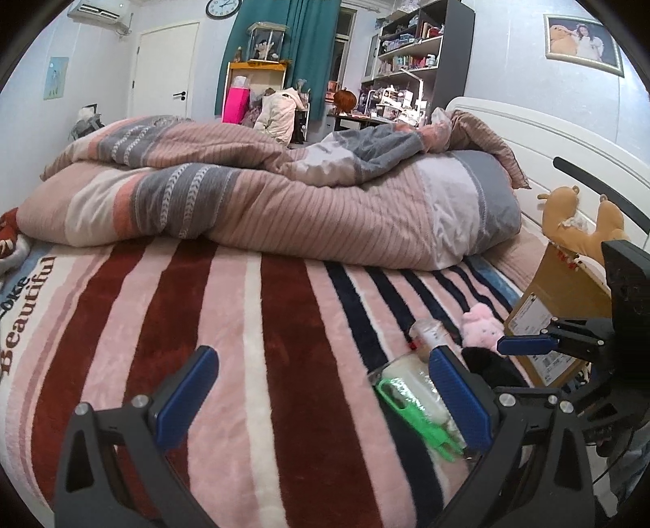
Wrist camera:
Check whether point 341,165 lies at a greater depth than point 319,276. Yes.
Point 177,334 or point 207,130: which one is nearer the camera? point 177,334
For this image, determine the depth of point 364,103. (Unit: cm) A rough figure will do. 220
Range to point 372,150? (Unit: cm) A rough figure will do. 51
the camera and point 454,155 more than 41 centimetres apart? Yes.
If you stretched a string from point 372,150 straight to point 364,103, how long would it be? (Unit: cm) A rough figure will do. 232
